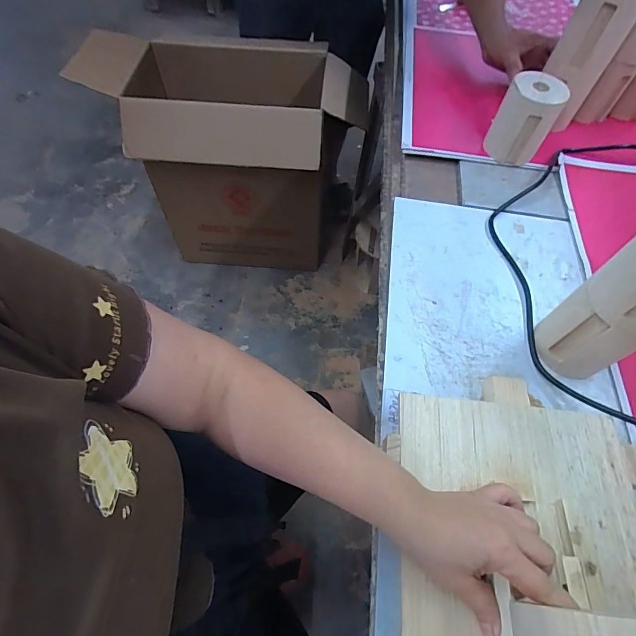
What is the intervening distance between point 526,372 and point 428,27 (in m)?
0.838

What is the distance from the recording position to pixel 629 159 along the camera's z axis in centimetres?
63.2

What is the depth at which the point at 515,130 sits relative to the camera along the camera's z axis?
1.960ft

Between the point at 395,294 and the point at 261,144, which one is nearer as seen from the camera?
the point at 395,294

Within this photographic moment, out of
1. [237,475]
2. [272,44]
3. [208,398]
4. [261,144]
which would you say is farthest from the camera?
[272,44]

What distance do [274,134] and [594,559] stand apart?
88.2 centimetres

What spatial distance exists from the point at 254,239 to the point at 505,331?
3.013 ft

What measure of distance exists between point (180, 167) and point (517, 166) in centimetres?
80.7

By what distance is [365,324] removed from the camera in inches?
49.52

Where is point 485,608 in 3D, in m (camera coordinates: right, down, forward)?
(0.123, 0.214, 0.291)

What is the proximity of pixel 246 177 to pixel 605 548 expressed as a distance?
3.306ft

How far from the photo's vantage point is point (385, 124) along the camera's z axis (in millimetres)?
732

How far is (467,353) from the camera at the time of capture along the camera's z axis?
0.455 metres

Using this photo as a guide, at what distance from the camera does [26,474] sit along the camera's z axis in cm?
16.4

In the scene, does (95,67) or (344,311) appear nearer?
(95,67)

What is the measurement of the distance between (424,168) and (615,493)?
0.493 metres

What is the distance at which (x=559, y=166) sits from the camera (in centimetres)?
62.5

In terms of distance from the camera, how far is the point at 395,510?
29.9 cm

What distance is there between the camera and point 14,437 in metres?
0.162

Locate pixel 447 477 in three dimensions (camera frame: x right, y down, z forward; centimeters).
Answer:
(11.6, 14.4, 35.6)

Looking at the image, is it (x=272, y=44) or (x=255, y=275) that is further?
(x=255, y=275)

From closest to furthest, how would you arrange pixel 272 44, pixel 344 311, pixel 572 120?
pixel 572 120
pixel 272 44
pixel 344 311

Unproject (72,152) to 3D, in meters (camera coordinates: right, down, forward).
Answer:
(-1.064, -0.716, 1.710)
